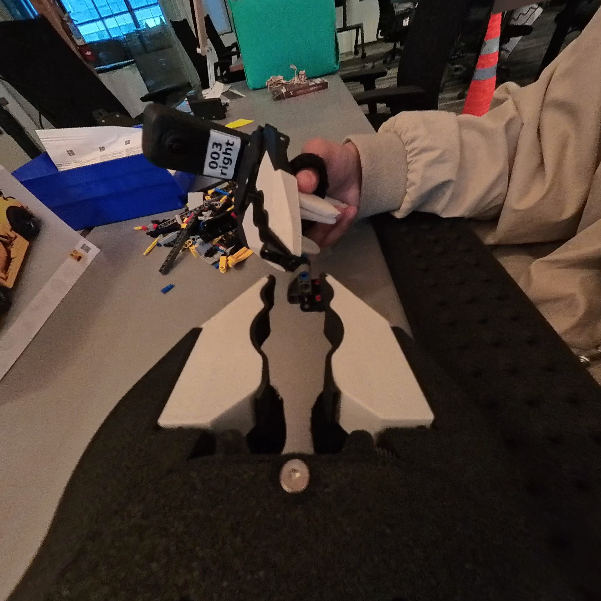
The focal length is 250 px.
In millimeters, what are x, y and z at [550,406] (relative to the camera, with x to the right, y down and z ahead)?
(157, 67, 158)

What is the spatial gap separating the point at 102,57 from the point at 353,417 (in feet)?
21.692

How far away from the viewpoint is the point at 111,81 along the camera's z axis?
364.6cm

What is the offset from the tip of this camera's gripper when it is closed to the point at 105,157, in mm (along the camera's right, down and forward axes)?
(-408, -284, 374)

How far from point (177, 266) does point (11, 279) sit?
0.597ft

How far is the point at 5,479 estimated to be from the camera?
0.206 meters

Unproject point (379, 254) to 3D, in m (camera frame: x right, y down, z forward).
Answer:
(0.097, -0.057, 0.307)

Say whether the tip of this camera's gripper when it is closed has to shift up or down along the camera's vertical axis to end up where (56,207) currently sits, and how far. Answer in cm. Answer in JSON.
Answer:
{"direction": "up", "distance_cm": 14.9}

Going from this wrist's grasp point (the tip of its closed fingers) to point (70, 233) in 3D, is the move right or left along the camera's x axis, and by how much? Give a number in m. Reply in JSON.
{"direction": "left", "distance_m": 0.353}

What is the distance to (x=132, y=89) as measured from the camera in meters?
3.887

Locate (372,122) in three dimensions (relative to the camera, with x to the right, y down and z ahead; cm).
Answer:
(28.3, -69.4, 98.3)

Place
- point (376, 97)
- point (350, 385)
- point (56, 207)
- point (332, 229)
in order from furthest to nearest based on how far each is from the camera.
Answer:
point (376, 97) → point (56, 207) → point (332, 229) → point (350, 385)

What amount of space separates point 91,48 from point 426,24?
590.3 cm

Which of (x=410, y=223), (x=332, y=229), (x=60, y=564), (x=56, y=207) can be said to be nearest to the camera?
(x=60, y=564)

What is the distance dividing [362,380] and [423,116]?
0.320 metres

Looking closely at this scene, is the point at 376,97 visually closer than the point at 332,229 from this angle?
No

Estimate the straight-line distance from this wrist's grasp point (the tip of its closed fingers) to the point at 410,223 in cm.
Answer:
21.4

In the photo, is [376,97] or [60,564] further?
[376,97]

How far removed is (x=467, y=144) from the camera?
0.275 meters

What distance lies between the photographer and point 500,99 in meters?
0.302

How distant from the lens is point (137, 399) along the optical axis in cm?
6.8

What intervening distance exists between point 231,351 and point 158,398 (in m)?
0.024

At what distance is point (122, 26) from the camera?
4450 millimetres

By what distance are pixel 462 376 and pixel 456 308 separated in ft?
0.203

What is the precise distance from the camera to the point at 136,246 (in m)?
0.414

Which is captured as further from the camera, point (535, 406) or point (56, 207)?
point (56, 207)

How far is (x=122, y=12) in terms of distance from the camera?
14.486 feet
